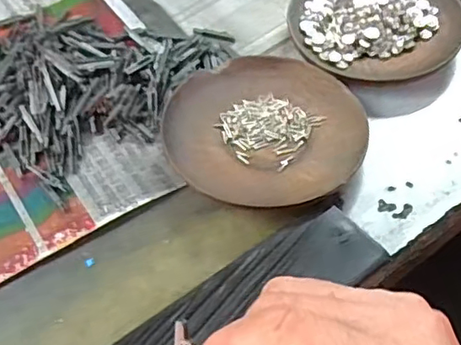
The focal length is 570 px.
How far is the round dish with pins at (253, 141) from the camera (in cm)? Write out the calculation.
Edge pixels: (161, 131), (369, 131)
Real span ≈ 12.0 cm
Span in the image = 369 − 161 = 208 px
Distance from the camera = focal length × real span / span in the image = 570 × 12.0 / 208 = 32.9 cm
